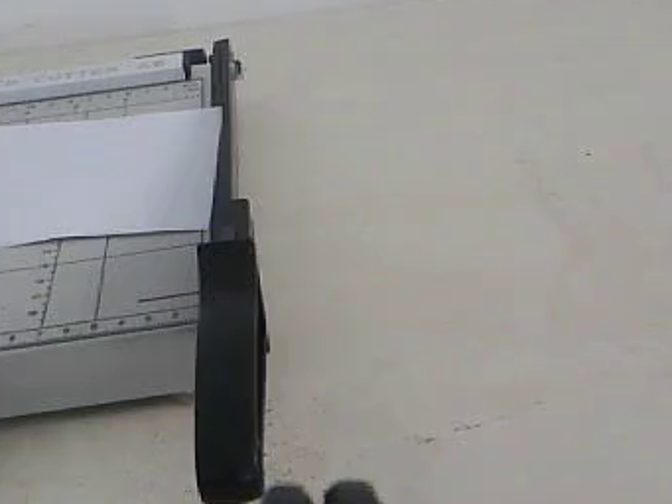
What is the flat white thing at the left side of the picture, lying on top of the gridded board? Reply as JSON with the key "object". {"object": "sheet of paper"}
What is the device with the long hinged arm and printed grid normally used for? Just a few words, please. Cutting or trimming paper
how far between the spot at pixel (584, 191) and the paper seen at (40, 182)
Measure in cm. 25.3 centimeters
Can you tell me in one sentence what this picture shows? A paper cutter with a black handle sits on a pale surface with a white sheet of paper on its gridded board, and two dark gripper tips show at the bottom edge.
